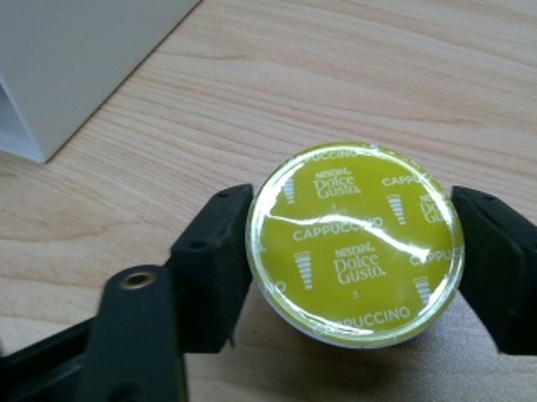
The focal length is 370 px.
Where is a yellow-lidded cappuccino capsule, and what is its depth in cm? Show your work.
Location: (354, 235)
Edge pixels: (247, 245), (462, 245)
Size in the image = 462 - 247 = 215 px
Physical size ≈ 4.8 cm
Distance from the camera = focal length · physical size / size in the image = 370 · 4.8 / 215 = 8.3 cm
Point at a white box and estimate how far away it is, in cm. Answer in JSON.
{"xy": [64, 47], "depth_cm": 12.9}
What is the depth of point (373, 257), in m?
0.079
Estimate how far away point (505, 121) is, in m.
0.165
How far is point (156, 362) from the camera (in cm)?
4.9
